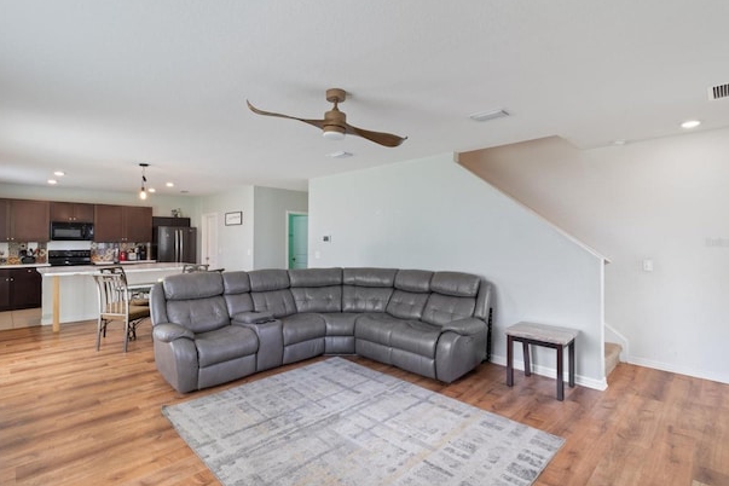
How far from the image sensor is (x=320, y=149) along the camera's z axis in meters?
4.36

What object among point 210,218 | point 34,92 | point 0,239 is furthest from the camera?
point 210,218

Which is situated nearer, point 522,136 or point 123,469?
point 123,469

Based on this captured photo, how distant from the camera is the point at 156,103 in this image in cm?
287

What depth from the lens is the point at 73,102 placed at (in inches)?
111

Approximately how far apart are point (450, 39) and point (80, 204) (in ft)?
28.4

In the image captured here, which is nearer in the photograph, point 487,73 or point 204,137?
point 487,73

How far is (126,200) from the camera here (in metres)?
8.46

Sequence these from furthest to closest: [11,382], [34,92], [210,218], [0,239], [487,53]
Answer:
[210,218]
[0,239]
[11,382]
[34,92]
[487,53]

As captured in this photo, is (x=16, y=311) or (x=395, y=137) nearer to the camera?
(x=395, y=137)

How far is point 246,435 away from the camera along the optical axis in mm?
2580

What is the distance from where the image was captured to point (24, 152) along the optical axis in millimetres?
4440

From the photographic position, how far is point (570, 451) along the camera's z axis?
2.42m

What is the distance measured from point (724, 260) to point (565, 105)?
7.98 ft

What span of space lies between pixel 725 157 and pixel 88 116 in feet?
19.8

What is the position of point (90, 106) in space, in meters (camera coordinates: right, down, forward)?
(-2.25, -1.12, 2.93)

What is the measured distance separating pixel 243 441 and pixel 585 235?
4336 mm

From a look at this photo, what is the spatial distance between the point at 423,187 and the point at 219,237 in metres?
5.62

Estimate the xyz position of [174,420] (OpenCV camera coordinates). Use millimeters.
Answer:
(-1482, 1382, 2787)

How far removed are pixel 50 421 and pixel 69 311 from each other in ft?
12.8

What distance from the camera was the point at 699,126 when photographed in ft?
11.3

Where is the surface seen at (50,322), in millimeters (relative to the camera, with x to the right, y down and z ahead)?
(-4977, 1252, 5646)

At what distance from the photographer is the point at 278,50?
205 cm
